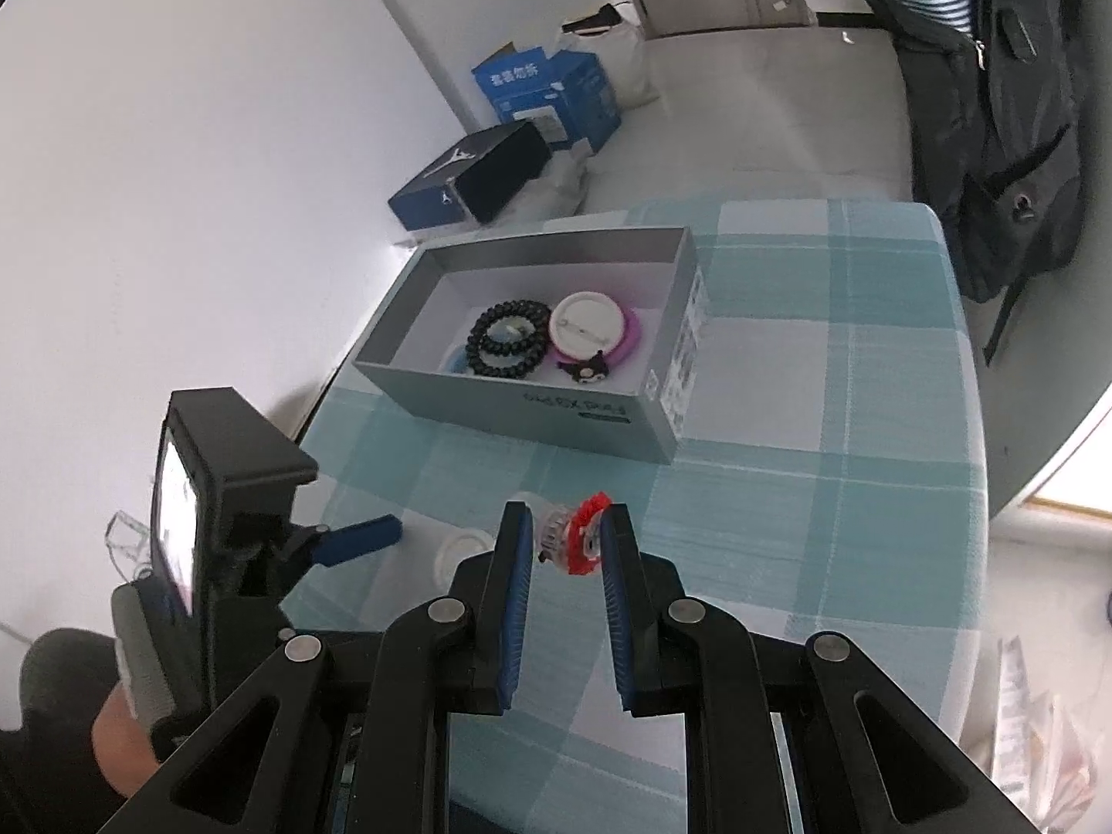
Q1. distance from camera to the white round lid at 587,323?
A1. 10.1 in

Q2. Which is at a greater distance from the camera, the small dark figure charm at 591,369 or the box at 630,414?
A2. The small dark figure charm

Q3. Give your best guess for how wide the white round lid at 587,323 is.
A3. 1.6 in

